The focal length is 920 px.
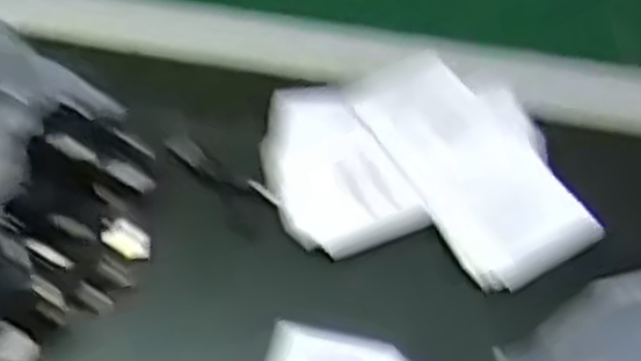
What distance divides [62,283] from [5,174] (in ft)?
0.193

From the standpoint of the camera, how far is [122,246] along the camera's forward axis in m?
0.452

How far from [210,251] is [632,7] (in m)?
0.265

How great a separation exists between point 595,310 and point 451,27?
405 millimetres

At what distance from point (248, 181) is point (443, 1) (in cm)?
23.9

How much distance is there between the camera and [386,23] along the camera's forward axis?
66.4cm

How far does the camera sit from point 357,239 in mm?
447

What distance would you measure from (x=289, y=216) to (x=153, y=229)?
71 millimetres

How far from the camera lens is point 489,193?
470 millimetres

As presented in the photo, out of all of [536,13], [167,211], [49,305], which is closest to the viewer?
[49,305]

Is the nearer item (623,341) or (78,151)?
(623,341)

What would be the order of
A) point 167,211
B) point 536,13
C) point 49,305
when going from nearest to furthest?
point 49,305, point 167,211, point 536,13

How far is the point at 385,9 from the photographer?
0.664 m

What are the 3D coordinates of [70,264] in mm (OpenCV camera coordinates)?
(-118, 40, 429)

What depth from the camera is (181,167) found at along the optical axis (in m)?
0.475

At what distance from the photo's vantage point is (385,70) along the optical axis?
508 mm

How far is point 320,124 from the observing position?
48.5 cm

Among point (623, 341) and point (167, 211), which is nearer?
point (623, 341)

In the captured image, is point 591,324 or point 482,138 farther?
point 482,138

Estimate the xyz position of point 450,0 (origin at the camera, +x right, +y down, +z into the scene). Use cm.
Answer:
(8.7, -12.1, 63.1)

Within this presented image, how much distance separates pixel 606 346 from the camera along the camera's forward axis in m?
0.247

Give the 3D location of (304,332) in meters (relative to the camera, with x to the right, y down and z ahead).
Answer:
(-0.008, 0.071, 0.429)

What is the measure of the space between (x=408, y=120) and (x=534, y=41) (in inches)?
5.39
